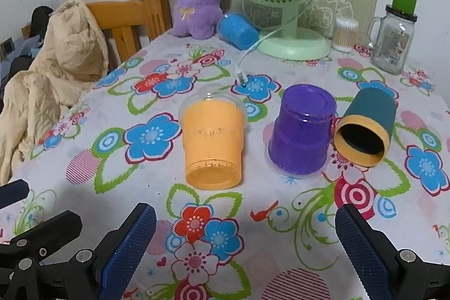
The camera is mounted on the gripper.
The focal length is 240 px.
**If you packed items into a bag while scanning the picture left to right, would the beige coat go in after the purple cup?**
No.

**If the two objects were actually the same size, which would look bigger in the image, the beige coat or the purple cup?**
The purple cup.

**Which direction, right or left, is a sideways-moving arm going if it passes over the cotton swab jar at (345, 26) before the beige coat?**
Left.

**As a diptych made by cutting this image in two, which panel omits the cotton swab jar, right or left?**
Left.

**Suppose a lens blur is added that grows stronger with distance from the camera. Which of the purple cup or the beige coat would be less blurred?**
The purple cup.

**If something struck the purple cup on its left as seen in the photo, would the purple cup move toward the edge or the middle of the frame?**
The edge.

